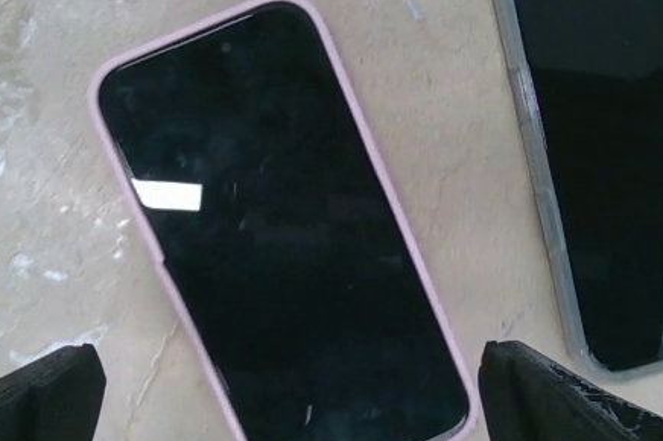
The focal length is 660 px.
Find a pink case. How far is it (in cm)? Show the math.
Position in the image: (280, 248)
Edge pixels: (170, 298), (399, 202)
Apparent size = √((399 − 170)² + (298 − 202)²) = 248 px
Physical size ≈ 7.5 cm
Distance = focal length × physical size / apparent size = 660 × 7.5 / 248 = 20.0 cm
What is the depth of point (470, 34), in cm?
21.1
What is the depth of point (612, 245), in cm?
20.8
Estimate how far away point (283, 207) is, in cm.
19.7
